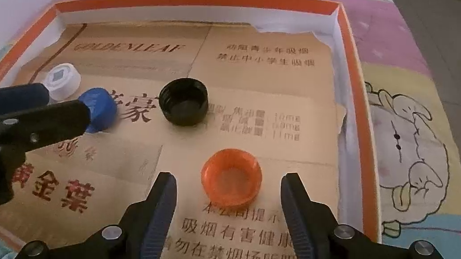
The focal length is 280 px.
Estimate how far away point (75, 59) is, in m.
0.22
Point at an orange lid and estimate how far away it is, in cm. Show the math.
Location: (231, 176)
Endpoints: (201, 178), (261, 178)
Apparent size = 261 - 201 = 60 px
Physical size ≈ 3.0 cm
Distance from the camera = focal length · physical size / apparent size = 280 · 3.0 / 60 = 14.0 cm
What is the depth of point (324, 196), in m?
0.14
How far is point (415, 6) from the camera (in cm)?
129.4
